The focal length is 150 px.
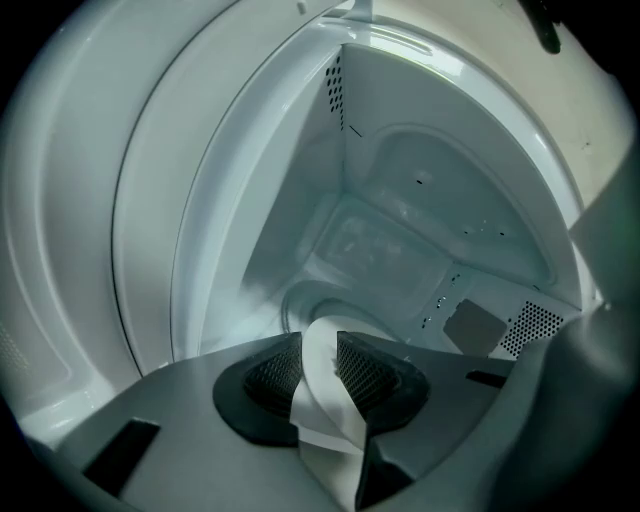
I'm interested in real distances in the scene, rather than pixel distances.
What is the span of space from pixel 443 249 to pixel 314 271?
267mm

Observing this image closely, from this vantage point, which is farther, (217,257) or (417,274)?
(417,274)

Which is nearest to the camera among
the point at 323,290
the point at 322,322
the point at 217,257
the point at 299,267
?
the point at 217,257

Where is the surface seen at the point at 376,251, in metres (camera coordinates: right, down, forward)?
(0.114, -0.013, 0.293)

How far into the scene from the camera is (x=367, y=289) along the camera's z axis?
30.6 centimetres

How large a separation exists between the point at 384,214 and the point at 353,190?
7.5 cm

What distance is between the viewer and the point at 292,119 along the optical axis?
0.044 meters

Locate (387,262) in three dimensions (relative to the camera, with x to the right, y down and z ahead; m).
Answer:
(0.138, 0.010, 0.293)

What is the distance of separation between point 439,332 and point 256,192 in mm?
335

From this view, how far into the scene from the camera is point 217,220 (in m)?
0.047

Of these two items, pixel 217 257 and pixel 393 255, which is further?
pixel 393 255

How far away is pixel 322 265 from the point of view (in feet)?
1.018

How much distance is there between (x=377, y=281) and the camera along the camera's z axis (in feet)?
0.992

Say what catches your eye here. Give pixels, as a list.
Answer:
- plate (325, 421)

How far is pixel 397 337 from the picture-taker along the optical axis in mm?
220

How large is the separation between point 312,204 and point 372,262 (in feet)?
0.570

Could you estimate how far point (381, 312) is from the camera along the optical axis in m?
0.288

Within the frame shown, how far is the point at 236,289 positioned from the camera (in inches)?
3.01
